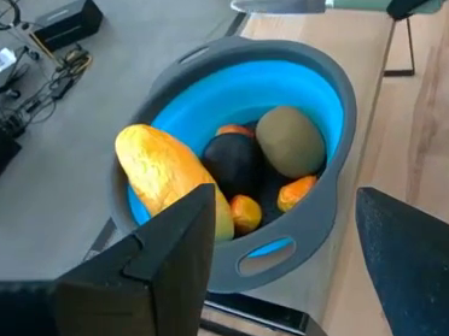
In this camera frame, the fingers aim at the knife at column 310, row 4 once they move up.
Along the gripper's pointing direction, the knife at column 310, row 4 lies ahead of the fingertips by 332 mm.
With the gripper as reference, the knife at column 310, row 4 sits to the right.
